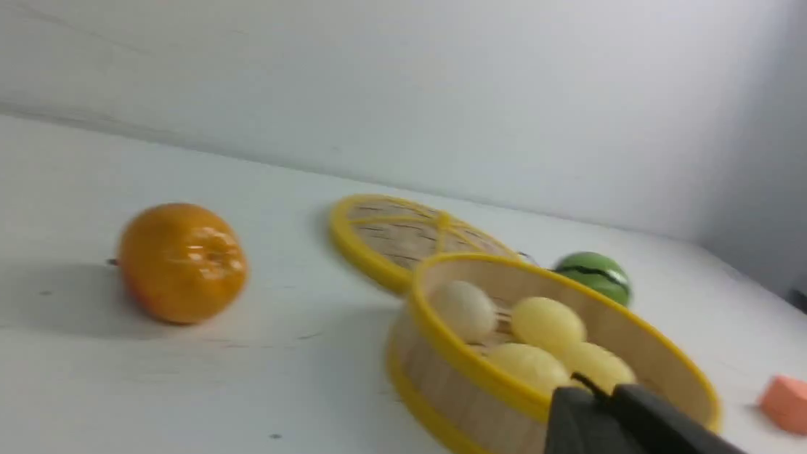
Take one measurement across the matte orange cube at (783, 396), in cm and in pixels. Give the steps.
Physical size ≈ 4.8 cm
Endpoints: (783, 376), (783, 428)
Size in the image = 428 - 376 = 52 px
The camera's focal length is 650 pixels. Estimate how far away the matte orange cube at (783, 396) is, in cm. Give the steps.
Distance = focal length × physical size / size in the image = 650 × 4.8 / 52 = 60.0 cm
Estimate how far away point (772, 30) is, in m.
0.913
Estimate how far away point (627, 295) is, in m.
0.605
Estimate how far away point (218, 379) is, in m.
0.396
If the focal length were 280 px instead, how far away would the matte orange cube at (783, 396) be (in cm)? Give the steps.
Distance = focal length × physical size / size in the image = 280 × 4.8 / 52 = 25.8 cm
